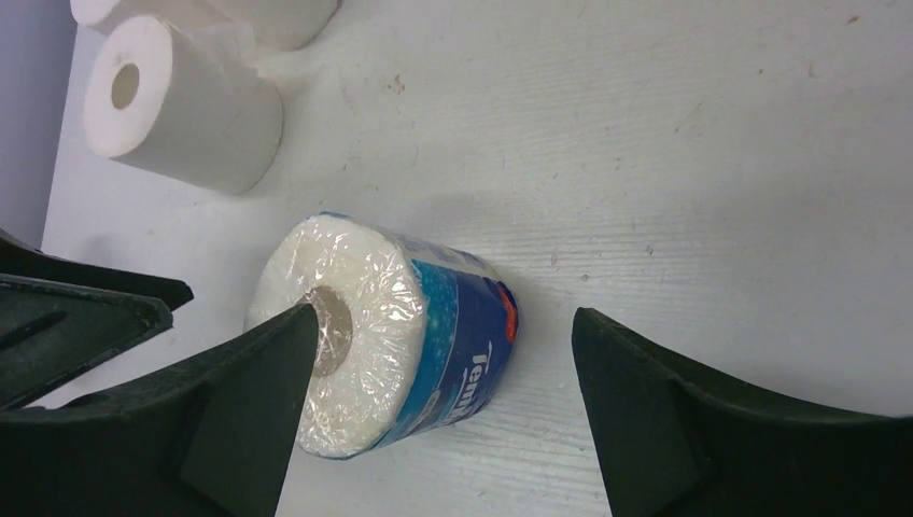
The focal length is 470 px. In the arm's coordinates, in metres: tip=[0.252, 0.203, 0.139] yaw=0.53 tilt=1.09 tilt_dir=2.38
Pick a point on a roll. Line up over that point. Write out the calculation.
Roll: pixel (413, 304)
Spot straight below the gripper: (558, 321)
Error right in the image: about -0.031 m
Error up in the image: about 0.006 m
Image right, in the arm's axes = (cos(yaw), sin(yaw)) = (cos(0.53), sin(0.53)) = (0.863, 0.506)
Image up, in the arm's axes = (-sin(yaw), cos(yaw)) = (-0.506, 0.863)
Move = error right * image right + error up * image up = -0.031 * (0.863, 0.506) + 0.006 * (-0.506, 0.863) = (-0.030, -0.011) m
Target = tip + move = (0.252, 0.203) + (-0.030, -0.011) = (0.222, 0.192) m
Length of the move = sqrt((-0.030)^2 + (-0.011)^2) = 0.032 m
Lined up already (within 0.02 m)? 0.032 >= 0.02, so no
